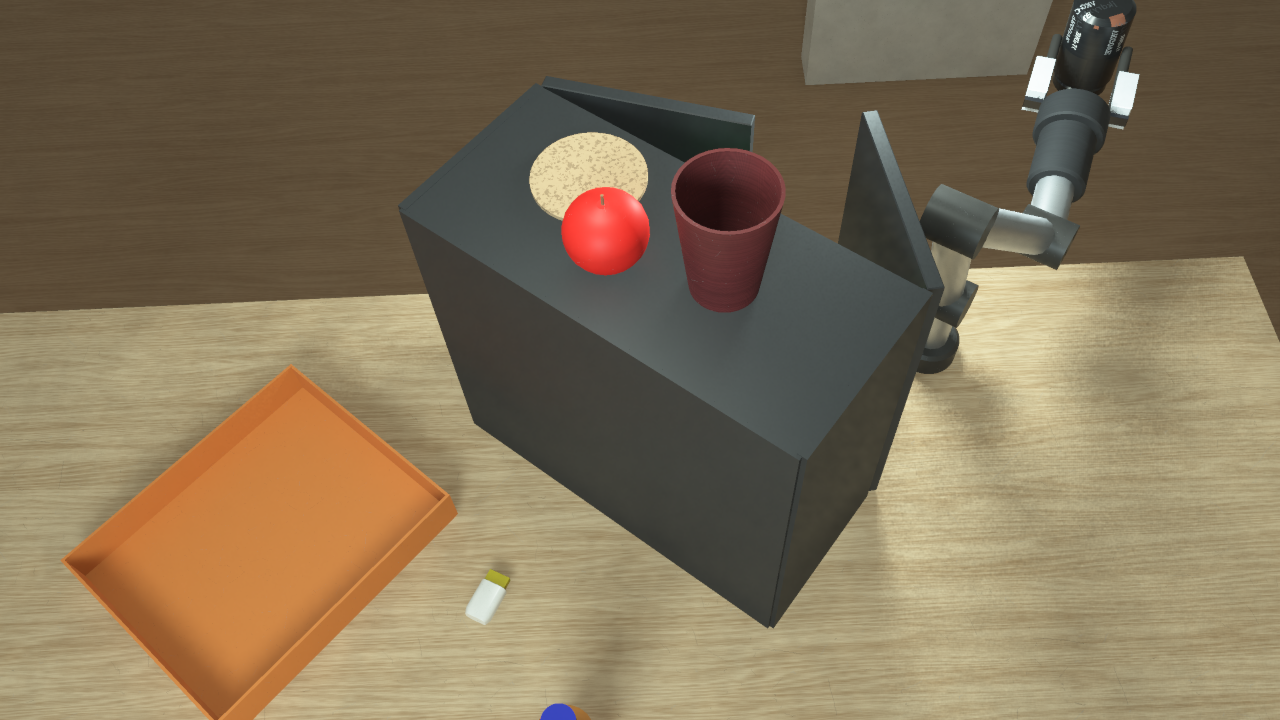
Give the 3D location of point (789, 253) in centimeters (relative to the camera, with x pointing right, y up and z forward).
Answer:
(12.2, 8.7, 86.1)

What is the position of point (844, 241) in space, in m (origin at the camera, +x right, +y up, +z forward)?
(0.208, 0.120, 1.072)

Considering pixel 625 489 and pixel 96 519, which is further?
pixel 96 519

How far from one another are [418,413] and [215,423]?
23.8 cm

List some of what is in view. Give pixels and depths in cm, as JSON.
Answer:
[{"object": "coaster", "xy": [585, 170], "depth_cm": 91.4}, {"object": "jar", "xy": [1092, 43], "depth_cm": 121.6}]

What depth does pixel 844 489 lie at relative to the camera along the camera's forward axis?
0.983 metres

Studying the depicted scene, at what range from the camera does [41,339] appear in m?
1.306

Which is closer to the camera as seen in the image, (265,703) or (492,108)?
(265,703)

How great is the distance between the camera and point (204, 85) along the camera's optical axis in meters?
2.915

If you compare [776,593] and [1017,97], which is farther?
[1017,97]

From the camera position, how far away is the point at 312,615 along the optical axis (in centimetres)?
109.6

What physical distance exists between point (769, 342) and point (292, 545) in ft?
2.013

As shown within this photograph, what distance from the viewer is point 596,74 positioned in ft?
9.433

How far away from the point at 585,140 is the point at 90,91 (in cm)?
253.3

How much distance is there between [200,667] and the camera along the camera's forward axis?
1072 mm

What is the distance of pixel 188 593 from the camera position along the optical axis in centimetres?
111.5

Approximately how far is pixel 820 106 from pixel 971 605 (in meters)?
1.935

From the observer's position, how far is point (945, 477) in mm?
1155
